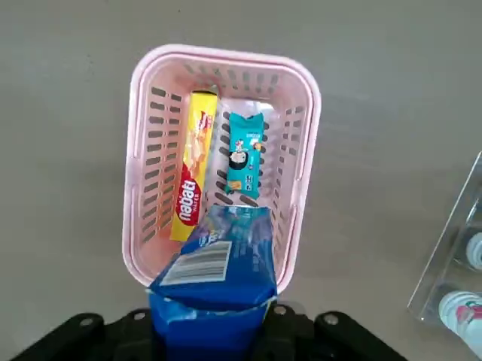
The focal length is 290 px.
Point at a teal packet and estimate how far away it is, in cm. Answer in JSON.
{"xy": [246, 129], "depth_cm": 42.0}
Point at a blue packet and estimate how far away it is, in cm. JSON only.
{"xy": [213, 295], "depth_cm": 9.8}
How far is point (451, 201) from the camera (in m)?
0.461
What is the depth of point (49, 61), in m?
0.446
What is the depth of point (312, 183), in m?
0.465
